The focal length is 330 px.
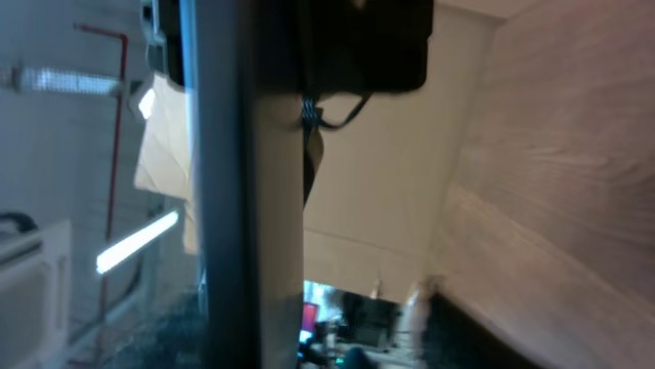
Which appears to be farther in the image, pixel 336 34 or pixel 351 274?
pixel 351 274

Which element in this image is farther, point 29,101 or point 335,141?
point 29,101

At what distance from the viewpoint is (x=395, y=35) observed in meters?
0.12

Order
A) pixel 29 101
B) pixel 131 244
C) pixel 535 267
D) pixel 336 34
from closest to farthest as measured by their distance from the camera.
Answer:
pixel 336 34 → pixel 535 267 → pixel 29 101 → pixel 131 244

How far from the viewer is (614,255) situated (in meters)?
0.34

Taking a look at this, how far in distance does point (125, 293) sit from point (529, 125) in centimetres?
410.1

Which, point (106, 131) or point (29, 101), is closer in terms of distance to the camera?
point (29, 101)

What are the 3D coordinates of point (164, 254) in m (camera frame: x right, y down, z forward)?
(-1.842, 0.825, 3.803)

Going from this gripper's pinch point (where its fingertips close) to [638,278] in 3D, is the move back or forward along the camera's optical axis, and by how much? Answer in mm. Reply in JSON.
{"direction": "forward", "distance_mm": 216}

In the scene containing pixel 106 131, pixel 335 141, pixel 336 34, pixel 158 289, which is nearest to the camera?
pixel 336 34

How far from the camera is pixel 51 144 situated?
2600 mm

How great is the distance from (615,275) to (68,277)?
2.83 m

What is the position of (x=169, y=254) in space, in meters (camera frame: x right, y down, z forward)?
(-1.784, 0.825, 3.806)

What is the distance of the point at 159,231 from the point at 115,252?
48.2cm

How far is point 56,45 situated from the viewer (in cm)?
224.3

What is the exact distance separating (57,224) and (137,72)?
131.3 cm

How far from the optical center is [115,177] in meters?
3.21

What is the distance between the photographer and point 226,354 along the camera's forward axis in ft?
0.23

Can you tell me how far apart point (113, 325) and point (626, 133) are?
4274 millimetres

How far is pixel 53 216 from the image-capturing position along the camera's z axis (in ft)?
8.99

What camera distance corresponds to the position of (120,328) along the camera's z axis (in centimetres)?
352.1

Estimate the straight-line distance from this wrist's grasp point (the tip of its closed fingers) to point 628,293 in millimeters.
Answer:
372

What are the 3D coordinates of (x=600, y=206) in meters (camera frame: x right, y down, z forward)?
(0.311, 0.027, 0.371)

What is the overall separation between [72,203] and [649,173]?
11.839ft

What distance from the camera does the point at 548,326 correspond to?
1.330 ft

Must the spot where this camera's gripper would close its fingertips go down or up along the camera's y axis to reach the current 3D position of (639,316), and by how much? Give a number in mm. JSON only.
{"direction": "down", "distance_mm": 87}

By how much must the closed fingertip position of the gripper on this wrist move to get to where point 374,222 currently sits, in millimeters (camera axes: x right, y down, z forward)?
(139, 77, 840)
